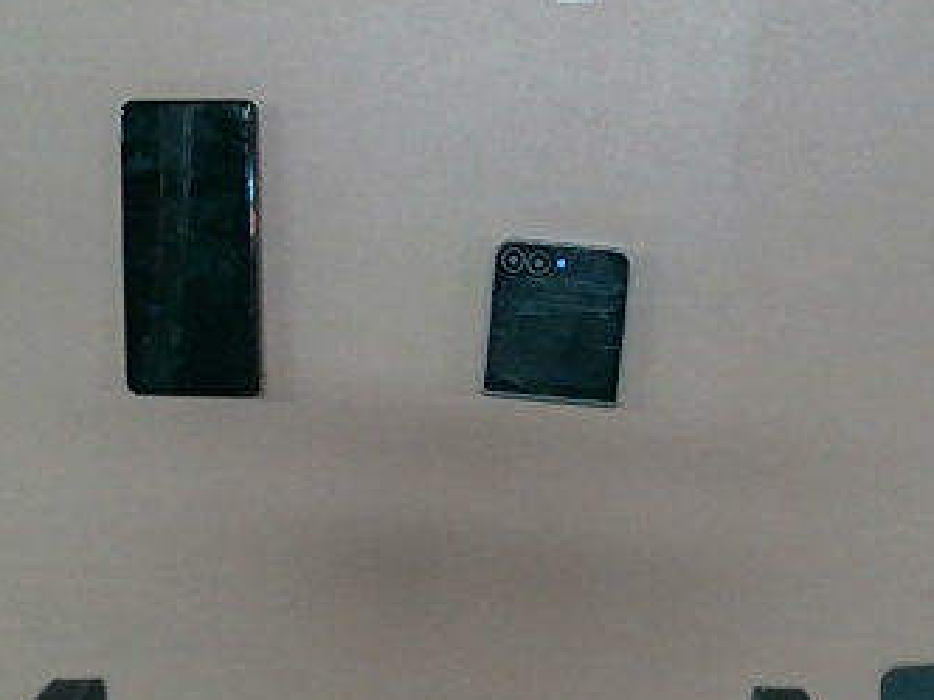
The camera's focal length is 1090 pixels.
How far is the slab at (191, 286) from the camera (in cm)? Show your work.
Actual size ≈ 15.5 cm
Endpoints: (191, 102), (191, 394)
Size in the image = 394 − 102 = 292 px
Distance = focal length × actual size ÷ size in the image = 1090 × 15.5 ÷ 292 = 57.9 cm
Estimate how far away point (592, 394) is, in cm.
58.2
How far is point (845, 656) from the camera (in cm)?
59.5
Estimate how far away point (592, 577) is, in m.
0.595
